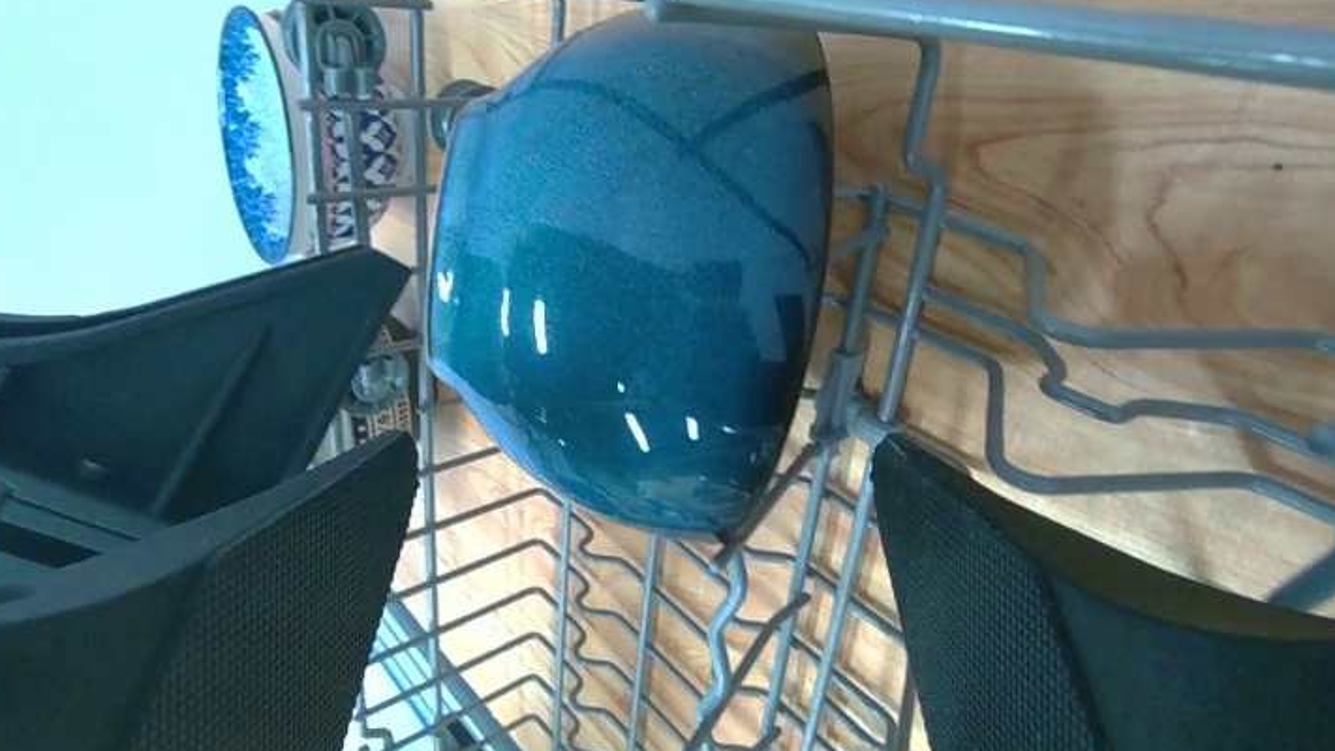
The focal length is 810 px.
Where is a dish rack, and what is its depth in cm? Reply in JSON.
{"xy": [673, 686], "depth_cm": 32.8}
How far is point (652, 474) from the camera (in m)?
0.147
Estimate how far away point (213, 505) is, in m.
0.187
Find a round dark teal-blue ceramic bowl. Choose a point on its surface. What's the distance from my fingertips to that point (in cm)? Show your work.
Where the fingertips would meet: pixel (641, 448), depth ≈ 14.9 cm
Round dark teal-blue ceramic bowl: pixel (633, 233), depth ≈ 13.7 cm
Forward = object depth - fingertip depth = 13.7 - 14.9 = -1.2 cm
Right of the fingertips ≈ -0.1 cm
Down from the fingertips ≈ -3.8 cm
Distance = √(forward² + right² + down²) = √((-1.2)² + (-0.1)² + (-3.8)²) = 4.0 cm
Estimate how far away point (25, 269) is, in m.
0.507
